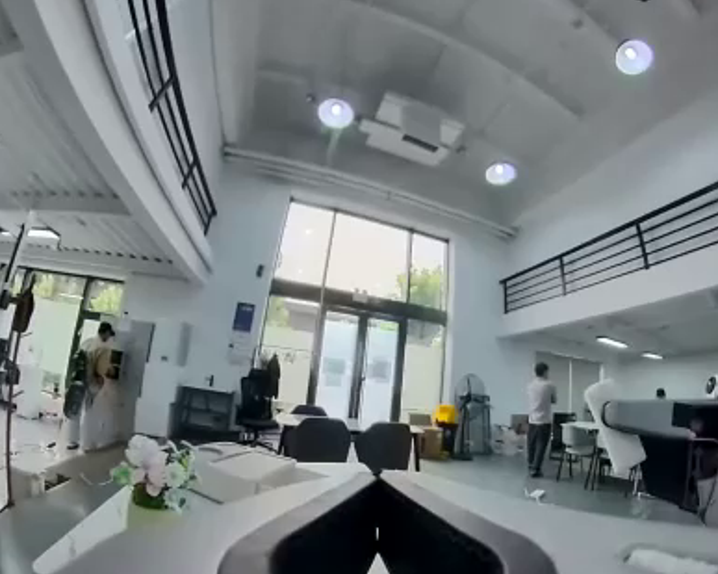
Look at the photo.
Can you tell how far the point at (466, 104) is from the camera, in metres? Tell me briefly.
4.5 m, roughly.
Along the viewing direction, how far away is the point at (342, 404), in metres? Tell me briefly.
4.6 m, roughly.
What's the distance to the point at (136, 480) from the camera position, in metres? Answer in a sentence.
The camera is 0.3 m from the point at (136, 480).
